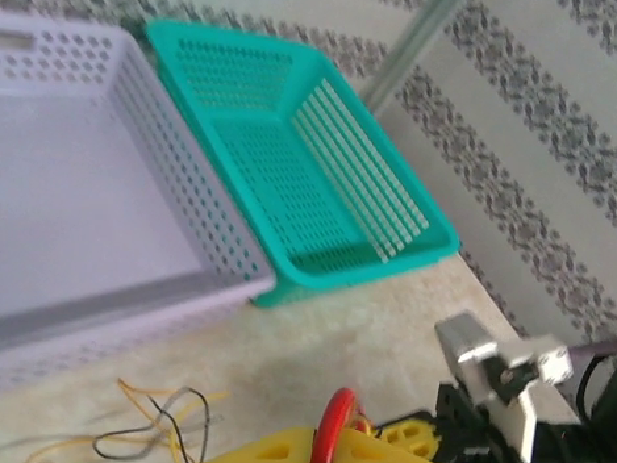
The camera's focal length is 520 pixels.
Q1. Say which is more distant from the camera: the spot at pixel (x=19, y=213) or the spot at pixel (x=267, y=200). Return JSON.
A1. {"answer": "spot at pixel (x=267, y=200)"}

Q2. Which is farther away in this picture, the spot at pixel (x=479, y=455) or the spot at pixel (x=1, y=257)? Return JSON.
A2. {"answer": "spot at pixel (x=1, y=257)"}

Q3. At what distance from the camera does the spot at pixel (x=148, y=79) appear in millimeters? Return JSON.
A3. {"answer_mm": 541}

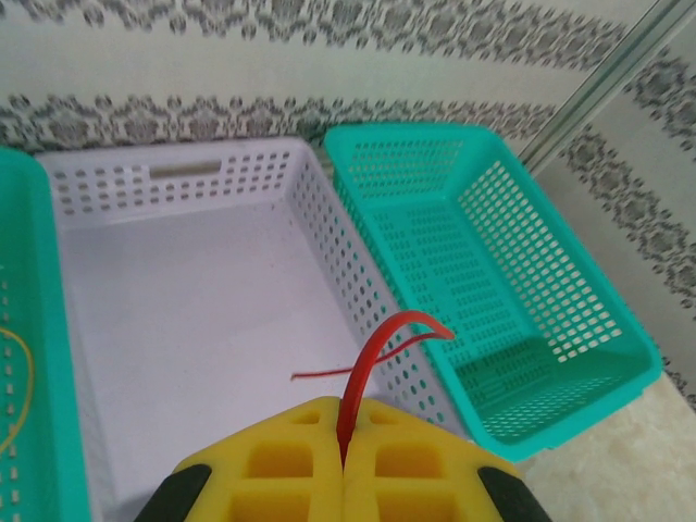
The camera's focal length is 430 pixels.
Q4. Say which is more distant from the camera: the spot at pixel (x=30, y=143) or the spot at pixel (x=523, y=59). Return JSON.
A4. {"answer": "spot at pixel (x=523, y=59)"}

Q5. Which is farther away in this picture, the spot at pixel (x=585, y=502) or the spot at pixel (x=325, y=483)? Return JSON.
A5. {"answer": "spot at pixel (x=585, y=502)"}

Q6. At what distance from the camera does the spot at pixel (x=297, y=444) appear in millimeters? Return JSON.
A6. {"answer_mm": 72}

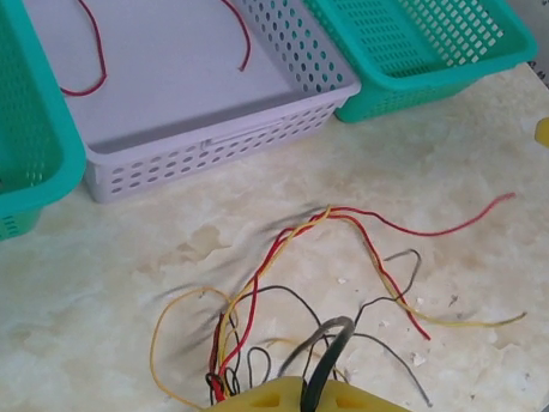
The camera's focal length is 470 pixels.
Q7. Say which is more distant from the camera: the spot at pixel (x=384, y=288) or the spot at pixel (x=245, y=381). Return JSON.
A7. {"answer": "spot at pixel (x=384, y=288)"}

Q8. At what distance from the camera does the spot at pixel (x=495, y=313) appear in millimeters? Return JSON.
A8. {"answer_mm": 455}

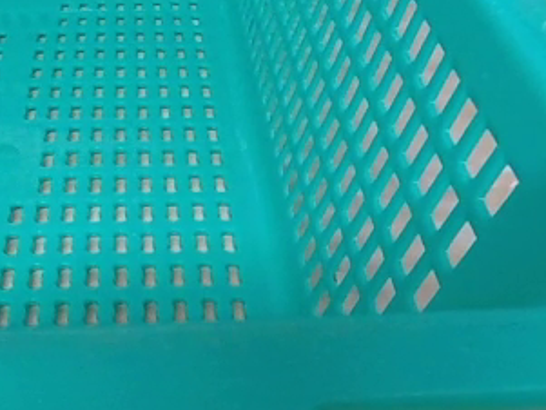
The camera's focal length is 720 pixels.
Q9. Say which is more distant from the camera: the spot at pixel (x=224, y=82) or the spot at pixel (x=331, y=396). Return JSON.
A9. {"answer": "spot at pixel (x=224, y=82)"}

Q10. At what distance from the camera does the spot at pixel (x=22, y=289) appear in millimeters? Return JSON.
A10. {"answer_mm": 212}

